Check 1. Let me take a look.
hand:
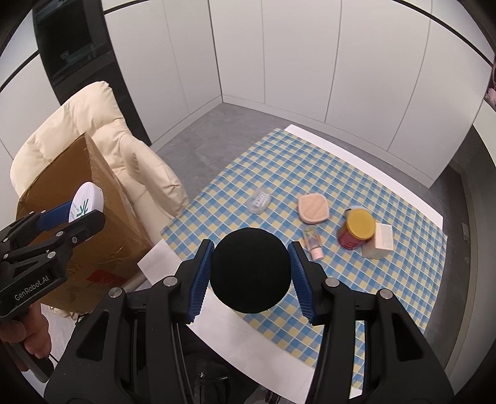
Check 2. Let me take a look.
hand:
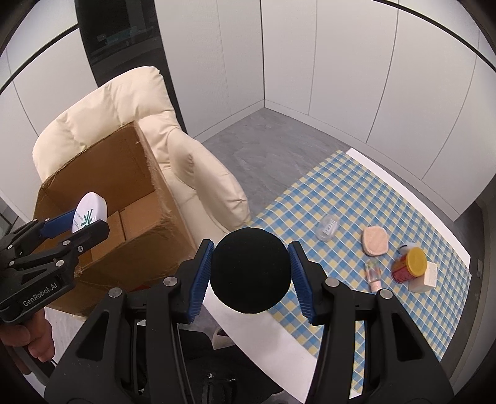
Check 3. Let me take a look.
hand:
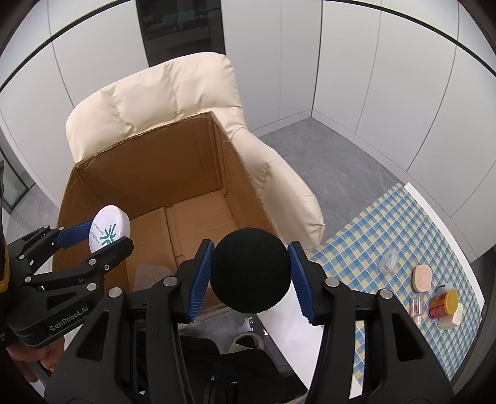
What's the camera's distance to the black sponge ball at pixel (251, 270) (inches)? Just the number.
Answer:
4.3
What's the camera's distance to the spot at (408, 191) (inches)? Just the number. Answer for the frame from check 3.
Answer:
15.8
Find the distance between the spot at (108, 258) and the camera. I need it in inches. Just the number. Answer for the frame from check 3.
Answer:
4.4
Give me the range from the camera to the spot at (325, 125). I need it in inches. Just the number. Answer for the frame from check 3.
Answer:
54.3
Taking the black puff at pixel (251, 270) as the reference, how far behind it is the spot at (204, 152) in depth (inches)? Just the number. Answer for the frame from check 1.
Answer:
41.3
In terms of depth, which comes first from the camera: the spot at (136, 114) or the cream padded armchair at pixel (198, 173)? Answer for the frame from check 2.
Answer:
cream padded armchair at pixel (198, 173)
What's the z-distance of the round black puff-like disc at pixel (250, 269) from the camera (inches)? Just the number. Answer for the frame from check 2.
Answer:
4.3
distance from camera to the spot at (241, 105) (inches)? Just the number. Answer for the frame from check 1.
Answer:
57.0
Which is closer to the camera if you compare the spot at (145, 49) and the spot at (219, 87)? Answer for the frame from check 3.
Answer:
spot at (219, 87)
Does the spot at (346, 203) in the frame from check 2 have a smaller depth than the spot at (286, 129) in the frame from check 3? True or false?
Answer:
True
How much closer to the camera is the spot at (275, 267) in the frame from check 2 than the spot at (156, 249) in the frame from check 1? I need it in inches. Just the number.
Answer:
8.9
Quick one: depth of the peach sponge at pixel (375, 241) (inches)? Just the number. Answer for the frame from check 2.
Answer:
12.0
